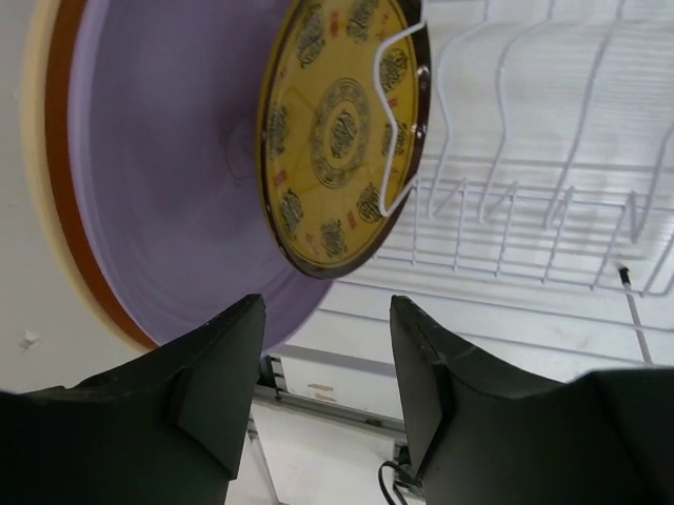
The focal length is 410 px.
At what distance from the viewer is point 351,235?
240 millimetres

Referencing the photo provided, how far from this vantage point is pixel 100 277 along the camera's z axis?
0.414 feet

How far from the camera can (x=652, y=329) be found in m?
0.299

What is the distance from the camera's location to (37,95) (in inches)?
4.12

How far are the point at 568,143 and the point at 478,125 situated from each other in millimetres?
54

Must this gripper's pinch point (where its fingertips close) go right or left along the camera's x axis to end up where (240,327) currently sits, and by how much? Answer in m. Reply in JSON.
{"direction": "left", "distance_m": 0.023}

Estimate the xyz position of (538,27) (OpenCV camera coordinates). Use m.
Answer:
(0.108, -0.125, 0.221)

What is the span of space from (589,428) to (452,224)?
0.278 meters

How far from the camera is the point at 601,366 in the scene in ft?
1.097

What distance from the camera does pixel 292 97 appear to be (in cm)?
16.8

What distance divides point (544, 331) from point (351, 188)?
0.698ft

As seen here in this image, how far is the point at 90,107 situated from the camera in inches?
4.17

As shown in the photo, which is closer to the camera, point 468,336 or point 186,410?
point 186,410

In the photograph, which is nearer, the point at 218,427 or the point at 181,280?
the point at 218,427

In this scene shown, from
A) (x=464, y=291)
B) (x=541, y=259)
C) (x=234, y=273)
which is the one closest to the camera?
(x=234, y=273)

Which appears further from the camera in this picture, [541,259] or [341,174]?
[541,259]

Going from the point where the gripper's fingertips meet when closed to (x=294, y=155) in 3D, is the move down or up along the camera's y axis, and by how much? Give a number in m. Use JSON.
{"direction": "up", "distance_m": 0.062}

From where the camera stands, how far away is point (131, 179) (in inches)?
5.24

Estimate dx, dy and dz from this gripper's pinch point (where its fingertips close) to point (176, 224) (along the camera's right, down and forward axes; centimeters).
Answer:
(-5.9, -3.0, 1.3)

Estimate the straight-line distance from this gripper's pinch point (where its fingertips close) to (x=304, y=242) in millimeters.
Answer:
60

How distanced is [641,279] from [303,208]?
9.62 inches

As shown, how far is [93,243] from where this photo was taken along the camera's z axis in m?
0.117

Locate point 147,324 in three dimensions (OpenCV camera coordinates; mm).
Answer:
(-66, 23, 140)

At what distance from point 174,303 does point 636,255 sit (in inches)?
11.35

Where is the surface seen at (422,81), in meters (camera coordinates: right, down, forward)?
(0.049, -0.104, 0.241)

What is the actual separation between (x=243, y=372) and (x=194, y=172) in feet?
0.288

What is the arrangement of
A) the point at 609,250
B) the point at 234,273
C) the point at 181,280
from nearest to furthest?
the point at 181,280 < the point at 234,273 < the point at 609,250
